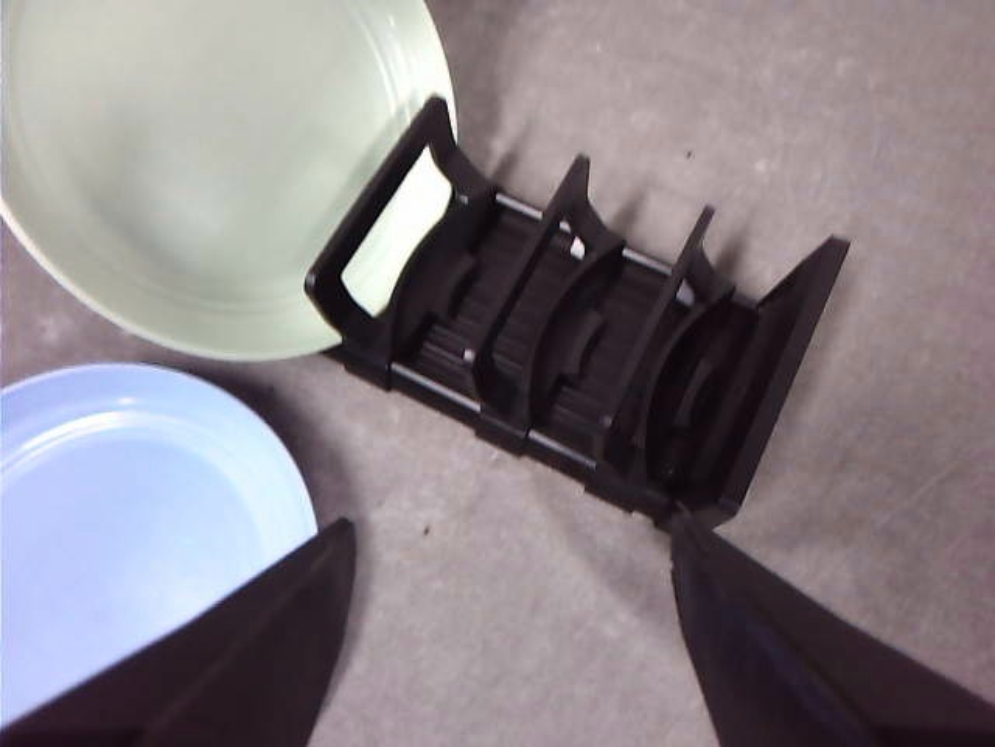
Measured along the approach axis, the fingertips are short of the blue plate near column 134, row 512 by 16.4cm.
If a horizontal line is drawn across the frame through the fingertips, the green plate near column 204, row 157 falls above it.
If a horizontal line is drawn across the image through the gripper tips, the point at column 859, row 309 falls above it.
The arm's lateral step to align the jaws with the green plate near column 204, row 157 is 12.4cm left.
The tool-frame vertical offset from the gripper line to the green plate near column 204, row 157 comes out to 5.0cm up.
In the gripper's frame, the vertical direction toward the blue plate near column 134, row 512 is down.
